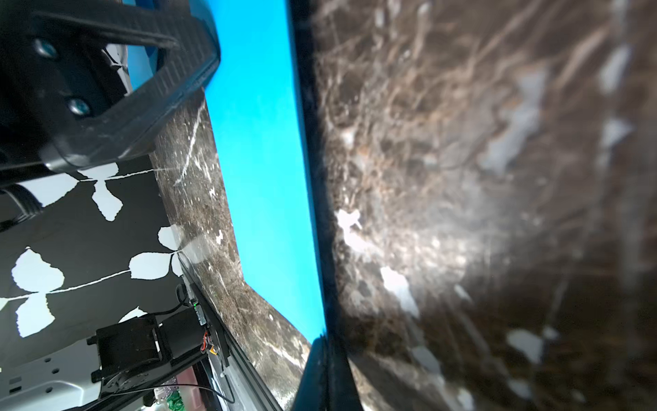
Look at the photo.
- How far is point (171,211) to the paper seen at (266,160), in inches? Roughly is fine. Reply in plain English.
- It's about 19 in.
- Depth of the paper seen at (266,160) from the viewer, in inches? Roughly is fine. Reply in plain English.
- About 4 in.
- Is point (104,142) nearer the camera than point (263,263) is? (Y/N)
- Y
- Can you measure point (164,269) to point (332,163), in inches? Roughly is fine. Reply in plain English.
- It's about 28 in.
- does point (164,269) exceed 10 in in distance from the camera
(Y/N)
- Y
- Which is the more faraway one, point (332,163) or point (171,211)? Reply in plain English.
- Point (171,211) is the farther one.
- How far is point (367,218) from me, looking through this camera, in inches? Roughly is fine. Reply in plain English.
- About 3 in.
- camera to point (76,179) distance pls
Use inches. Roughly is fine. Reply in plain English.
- Somewhere near 20 in.
